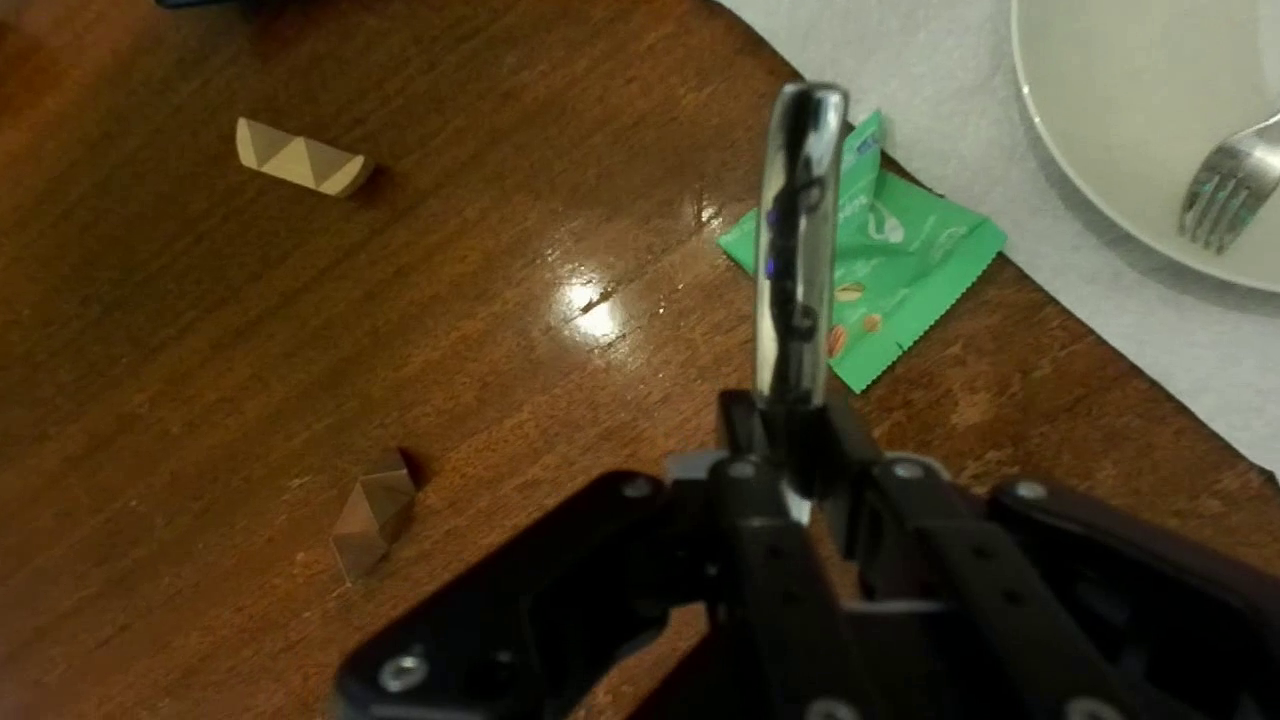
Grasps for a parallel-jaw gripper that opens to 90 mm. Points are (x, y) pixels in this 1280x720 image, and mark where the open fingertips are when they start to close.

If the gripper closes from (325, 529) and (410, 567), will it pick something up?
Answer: Yes

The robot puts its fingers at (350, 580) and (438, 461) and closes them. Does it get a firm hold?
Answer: Yes

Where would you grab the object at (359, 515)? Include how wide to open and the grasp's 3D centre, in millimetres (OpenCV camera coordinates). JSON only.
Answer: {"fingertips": [[346, 491], [417, 532]], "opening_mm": 44, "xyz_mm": [-131, 74, 366]}

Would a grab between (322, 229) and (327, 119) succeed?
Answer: Yes

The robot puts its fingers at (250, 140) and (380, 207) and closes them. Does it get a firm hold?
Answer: Yes

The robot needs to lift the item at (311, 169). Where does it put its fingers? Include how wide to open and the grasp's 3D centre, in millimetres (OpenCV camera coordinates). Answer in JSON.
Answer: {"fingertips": [[305, 209], [332, 127]], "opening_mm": 45, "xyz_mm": [-169, -101, 380]}

